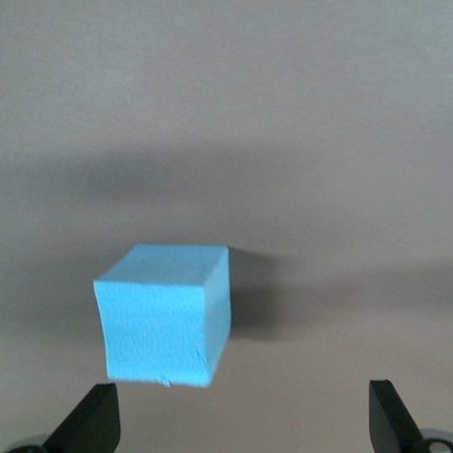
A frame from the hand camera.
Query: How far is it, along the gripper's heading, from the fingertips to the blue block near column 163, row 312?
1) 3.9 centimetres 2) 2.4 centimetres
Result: 1
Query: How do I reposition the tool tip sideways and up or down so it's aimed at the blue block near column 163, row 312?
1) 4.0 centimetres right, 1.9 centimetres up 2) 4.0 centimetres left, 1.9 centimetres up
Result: 2
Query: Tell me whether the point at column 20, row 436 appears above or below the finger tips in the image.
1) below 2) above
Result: 1
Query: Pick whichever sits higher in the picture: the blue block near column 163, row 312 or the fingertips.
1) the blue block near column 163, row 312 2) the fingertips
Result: 1
